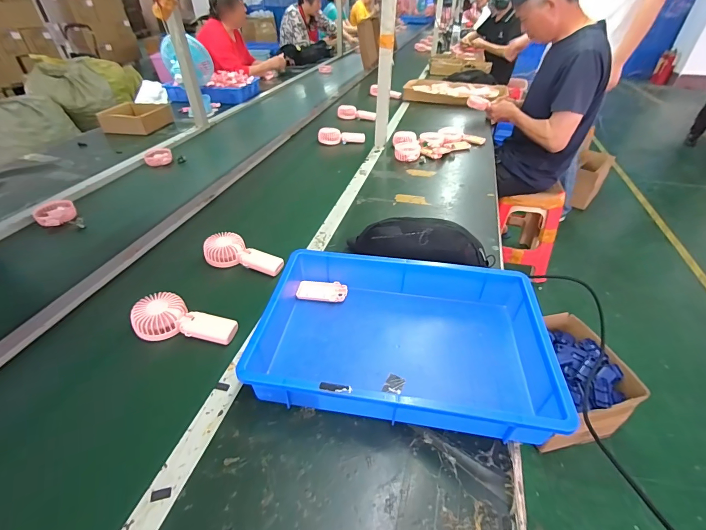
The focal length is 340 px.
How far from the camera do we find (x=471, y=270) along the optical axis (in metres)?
0.628

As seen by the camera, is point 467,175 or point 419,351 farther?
point 467,175

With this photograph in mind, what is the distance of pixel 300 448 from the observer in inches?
17.88

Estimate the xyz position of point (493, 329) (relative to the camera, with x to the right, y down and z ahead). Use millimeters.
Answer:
(252, 116, 613)

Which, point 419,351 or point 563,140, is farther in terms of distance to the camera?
point 563,140

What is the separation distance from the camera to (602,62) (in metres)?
1.142

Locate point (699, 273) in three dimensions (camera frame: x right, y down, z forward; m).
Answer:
(1.799, 0.043, 1.777)

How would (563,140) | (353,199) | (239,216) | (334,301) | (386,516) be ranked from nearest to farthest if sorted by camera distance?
(386,516), (334,301), (239,216), (353,199), (563,140)

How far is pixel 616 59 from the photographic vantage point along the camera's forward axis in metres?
1.524

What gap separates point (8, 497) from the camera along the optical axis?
0.469 metres

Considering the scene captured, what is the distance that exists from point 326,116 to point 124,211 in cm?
99.7

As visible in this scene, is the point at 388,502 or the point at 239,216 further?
the point at 239,216

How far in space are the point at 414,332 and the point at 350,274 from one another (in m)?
0.162

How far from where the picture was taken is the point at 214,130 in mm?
1497

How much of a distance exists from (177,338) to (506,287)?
590 mm

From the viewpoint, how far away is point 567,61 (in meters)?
1.163

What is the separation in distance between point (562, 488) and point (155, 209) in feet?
4.898

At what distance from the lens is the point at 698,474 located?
107.2cm

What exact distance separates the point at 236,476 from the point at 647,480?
1270 millimetres

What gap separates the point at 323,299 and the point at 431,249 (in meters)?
0.257

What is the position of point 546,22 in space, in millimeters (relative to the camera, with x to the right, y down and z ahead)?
(679, -852, 1203)

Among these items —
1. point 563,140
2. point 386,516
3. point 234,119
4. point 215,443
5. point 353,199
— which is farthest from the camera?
point 234,119

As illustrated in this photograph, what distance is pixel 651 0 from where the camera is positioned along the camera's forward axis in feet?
4.598
